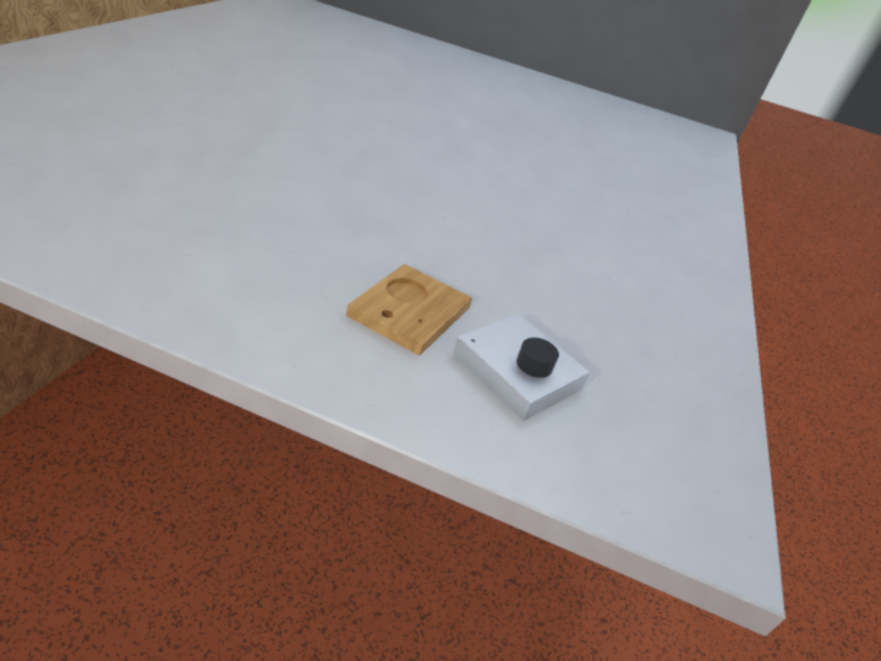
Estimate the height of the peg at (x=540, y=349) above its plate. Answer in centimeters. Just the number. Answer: 1.7
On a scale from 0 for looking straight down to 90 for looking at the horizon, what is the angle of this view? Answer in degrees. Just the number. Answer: 52
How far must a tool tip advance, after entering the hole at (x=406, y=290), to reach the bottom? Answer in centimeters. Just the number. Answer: 0.6
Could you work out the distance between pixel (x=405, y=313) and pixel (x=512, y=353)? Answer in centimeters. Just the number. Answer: 10.4
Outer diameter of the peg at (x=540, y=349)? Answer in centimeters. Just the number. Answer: 3.3
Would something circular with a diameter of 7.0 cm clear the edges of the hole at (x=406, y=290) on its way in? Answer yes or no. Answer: No
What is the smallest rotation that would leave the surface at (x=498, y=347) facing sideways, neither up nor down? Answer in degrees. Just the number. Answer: 90
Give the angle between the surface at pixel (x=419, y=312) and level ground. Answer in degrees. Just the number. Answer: 0
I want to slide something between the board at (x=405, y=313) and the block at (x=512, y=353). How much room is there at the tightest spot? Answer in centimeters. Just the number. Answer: 2.1
